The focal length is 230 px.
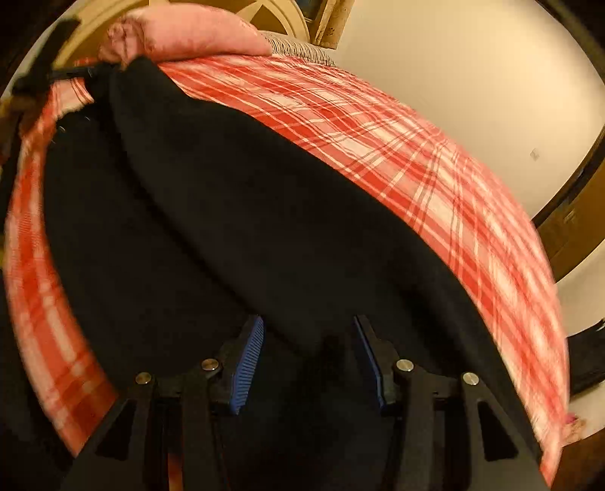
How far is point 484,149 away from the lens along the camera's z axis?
4.585 feet

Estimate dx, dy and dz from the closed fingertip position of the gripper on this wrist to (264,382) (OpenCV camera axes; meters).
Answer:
(-0.022, 0.027, -0.021)

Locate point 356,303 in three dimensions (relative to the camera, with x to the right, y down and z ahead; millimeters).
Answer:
(34, 28, 148)

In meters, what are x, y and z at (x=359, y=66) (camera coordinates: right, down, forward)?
(0.452, -1.593, 1.370)

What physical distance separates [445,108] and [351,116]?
1671 mm

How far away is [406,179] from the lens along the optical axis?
32.1 cm

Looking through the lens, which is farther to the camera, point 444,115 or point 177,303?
point 444,115

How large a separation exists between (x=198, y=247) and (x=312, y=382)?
0.10 m

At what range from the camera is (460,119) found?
132.6 centimetres

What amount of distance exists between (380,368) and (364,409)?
2.43 inches

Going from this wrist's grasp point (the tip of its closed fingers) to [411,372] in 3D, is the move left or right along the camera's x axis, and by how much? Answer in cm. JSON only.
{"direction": "right", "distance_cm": 3.6}

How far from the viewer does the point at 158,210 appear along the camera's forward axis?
13.9 cm

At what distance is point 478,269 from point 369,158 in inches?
8.89

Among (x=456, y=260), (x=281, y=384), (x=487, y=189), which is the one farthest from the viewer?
(x=487, y=189)

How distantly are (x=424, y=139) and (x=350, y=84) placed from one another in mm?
411

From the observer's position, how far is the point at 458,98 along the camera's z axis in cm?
122.6

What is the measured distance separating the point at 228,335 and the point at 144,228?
95 millimetres

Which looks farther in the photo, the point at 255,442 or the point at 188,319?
the point at 188,319

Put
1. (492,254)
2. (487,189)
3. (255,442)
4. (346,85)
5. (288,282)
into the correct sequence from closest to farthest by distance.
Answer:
(255,442)
(288,282)
(492,254)
(487,189)
(346,85)

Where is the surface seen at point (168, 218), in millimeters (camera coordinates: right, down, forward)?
(-91, -28, 136)

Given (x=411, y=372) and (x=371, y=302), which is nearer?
(x=411, y=372)

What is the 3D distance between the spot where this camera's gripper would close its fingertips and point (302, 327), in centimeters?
0.3

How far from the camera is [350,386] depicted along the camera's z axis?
0.12m

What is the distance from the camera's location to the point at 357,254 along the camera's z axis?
0.16m

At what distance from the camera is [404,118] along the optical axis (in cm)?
64.2

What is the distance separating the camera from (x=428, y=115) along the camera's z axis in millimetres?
1435

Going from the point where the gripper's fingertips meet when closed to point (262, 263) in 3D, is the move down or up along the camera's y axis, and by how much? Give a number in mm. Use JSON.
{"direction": "up", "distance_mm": 35}
